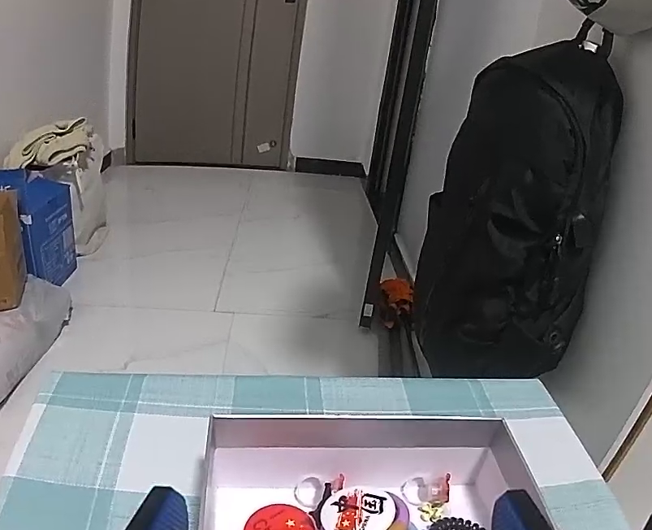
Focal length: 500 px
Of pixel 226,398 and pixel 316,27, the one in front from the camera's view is pixel 226,398.
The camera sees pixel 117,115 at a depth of two thousand three hundred fifty-one millimetres.
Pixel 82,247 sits one thousand four hundred eighty-eight millimetres from the camera.
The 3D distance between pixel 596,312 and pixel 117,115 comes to two thousand four hundred thirty millimetres.
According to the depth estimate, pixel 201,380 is three hundred ninety millimetres from the camera.
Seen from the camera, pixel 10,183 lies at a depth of one thousand sixty-seven millimetres.
